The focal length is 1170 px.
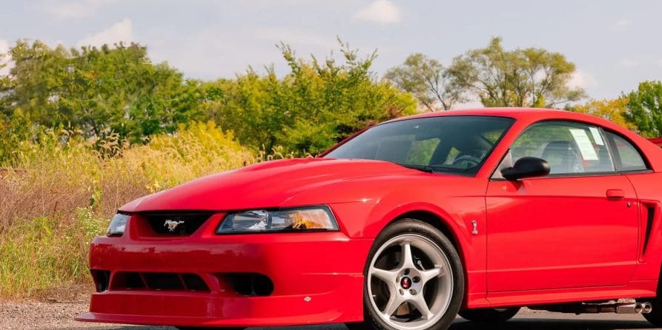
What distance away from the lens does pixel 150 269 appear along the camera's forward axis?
22.2 feet

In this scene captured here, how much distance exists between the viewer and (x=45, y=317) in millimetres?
9061

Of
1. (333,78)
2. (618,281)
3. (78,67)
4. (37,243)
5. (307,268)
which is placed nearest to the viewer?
(307,268)

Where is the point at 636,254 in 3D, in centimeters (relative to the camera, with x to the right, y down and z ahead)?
(213, 62, 808)

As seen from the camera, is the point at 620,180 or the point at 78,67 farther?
the point at 78,67

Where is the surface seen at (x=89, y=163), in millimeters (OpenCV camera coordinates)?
(-3760, -16, 18319)

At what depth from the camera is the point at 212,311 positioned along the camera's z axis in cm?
648

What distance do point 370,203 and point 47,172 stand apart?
433 inches

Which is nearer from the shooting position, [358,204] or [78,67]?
[358,204]

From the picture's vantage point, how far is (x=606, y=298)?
7914mm

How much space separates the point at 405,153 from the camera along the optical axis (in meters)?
7.77

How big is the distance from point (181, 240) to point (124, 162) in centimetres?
1330

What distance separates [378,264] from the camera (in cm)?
676

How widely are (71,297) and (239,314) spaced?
5.38 m

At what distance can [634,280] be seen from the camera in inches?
319

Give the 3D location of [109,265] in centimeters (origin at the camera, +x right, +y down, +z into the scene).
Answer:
(-133, 60, 707)

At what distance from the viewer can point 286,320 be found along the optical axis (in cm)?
642

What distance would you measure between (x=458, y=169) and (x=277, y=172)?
119 cm

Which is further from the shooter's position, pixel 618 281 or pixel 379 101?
pixel 379 101

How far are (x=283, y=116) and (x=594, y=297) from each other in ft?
119

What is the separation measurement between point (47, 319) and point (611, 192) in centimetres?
431

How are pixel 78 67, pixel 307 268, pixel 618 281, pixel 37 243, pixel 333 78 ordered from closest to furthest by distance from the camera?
1. pixel 307 268
2. pixel 618 281
3. pixel 37 243
4. pixel 333 78
5. pixel 78 67

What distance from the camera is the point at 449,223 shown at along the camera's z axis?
273 inches
